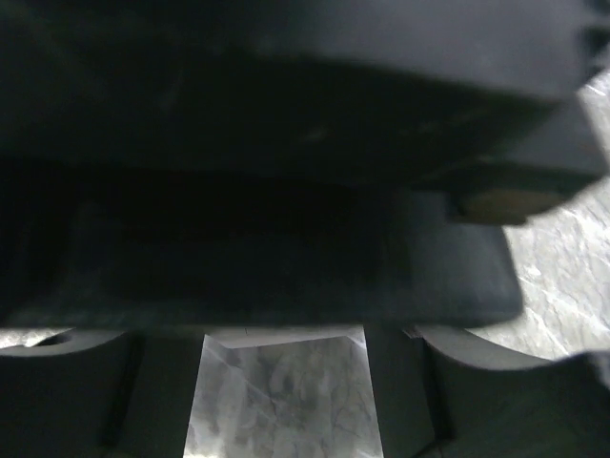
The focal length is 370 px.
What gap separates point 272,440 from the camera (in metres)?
0.154

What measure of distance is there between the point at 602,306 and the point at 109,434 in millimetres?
219

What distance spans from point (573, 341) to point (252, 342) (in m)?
0.155

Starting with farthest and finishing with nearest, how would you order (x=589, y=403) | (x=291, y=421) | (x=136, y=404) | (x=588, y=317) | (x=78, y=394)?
1. (x=588, y=317)
2. (x=291, y=421)
3. (x=136, y=404)
4. (x=78, y=394)
5. (x=589, y=403)

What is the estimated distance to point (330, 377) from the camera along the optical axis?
165 mm

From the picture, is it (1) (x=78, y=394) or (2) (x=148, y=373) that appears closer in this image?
(1) (x=78, y=394)

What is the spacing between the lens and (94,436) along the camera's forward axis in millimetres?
69

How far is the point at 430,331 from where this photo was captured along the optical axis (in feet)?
0.281

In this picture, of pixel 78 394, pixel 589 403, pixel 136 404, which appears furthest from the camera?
pixel 136 404

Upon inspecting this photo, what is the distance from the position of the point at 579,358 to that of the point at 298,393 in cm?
14.0

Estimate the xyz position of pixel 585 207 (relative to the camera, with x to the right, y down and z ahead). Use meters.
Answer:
(0.158, -0.013, 0.206)

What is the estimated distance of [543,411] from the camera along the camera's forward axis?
0.141ft

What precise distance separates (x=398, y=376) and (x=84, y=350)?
71mm

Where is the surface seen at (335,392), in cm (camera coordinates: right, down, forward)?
(1.4, 7.0, 16.2)

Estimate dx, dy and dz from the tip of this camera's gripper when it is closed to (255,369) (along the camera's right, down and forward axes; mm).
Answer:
(-15, 43, 15)

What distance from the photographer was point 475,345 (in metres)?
0.075

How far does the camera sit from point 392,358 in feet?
0.329

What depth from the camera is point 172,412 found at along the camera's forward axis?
0.104 metres

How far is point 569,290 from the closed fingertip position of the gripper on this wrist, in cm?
14.6

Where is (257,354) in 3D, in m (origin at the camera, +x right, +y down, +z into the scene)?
(-0.021, 0.055, 0.167)

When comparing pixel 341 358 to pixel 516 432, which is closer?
pixel 516 432

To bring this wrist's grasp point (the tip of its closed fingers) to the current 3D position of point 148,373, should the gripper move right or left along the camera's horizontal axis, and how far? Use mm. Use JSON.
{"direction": "left", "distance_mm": 31}

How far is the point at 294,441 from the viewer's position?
15.4 centimetres

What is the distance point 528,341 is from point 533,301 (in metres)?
0.020

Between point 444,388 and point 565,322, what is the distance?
157 millimetres

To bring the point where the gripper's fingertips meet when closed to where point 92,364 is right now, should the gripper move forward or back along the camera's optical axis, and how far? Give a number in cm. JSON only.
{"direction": "back", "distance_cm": 8.4}

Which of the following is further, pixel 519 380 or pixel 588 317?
pixel 588 317
